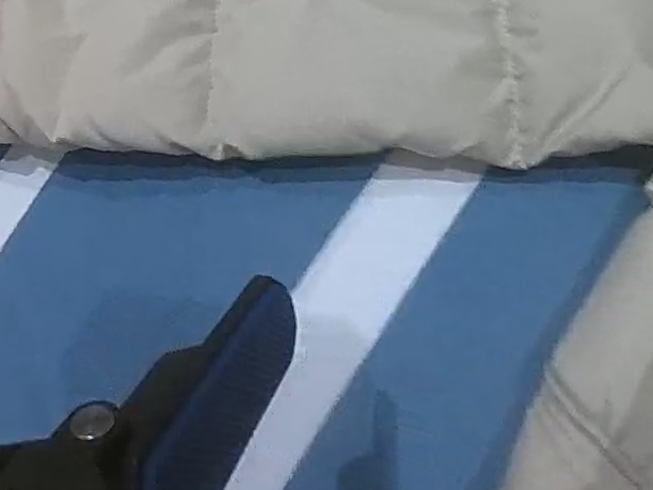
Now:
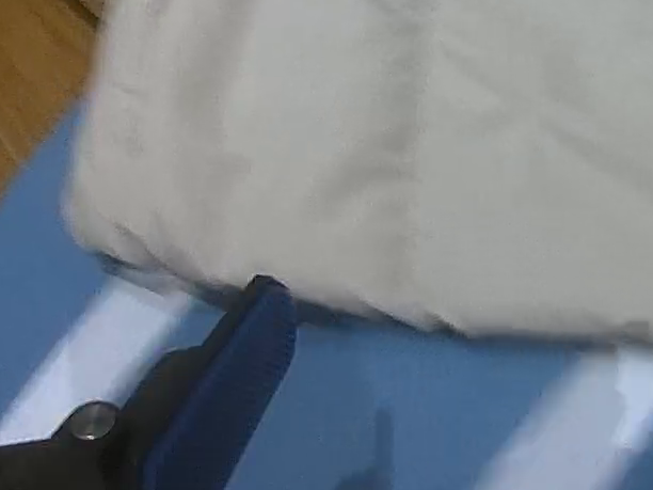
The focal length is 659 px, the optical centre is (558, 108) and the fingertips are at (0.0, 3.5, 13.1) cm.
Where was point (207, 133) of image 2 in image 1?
[52, 20]
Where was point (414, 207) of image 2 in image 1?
[213, 55]
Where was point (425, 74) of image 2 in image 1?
out of view
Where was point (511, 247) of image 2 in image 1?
[291, 75]
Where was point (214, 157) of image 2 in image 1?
[56, 38]
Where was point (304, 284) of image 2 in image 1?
[121, 131]
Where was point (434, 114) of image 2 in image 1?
out of view
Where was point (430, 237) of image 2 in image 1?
[226, 78]
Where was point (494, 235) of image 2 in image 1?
[277, 67]
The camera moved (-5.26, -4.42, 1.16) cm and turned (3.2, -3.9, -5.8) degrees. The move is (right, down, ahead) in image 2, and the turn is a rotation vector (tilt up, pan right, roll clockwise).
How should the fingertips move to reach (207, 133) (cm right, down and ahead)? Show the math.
In image 1: (52, 20)
Lens distortion: too large to triangulate
Depth by eye ≈ 17.5 cm
Right of the camera ≈ -10.4 cm
Down from the camera ≈ 0.8 cm
From the fingertips = (right, down, depth) - fingertips = (-10.4, 0.8, 17.5) - (0.0, 3.5, 13.1) = (-10.4, -2.7, 4.4) cm
Between the fingers? no
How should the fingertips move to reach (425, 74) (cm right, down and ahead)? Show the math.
In image 1: out of view, so can't triangulate
Depth by eye ≈ 19.9 cm
Right of the camera = (x - centre x) * depth / focal length = (425 - 558) * 19.9 / 659 = -4.0 cm
Down from the camera = (y - centre y) * depth / focal length = (74 - 108) * 19.9 / 659 = -1.0 cm
From the fingertips = (right, down, depth) - fingertips = (-4.0, -1.0, 19.9) - (0.0, 3.5, 13.1) = (-4.0, -4.5, 6.8) cm
Between the fingers? no
